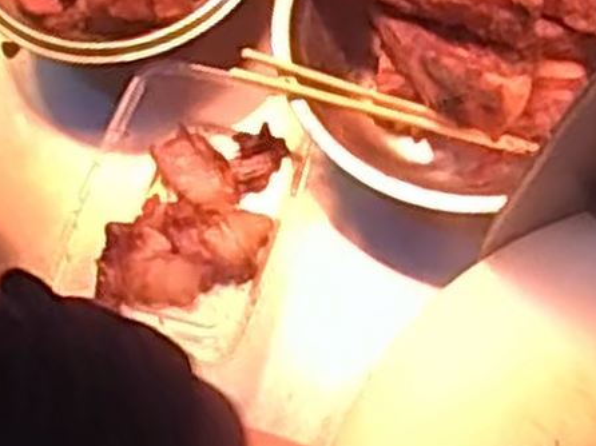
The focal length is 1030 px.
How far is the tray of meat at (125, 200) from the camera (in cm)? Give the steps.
Edge pixels: (242, 82), (139, 320)
Actual size ≈ 14.8 cm
Size in the image = √((242 - 139)² + (320 - 82)²) = 259 px
Depth = focal length × actual size / size in the image = 1030 × 14.8 / 259 = 58.9 cm
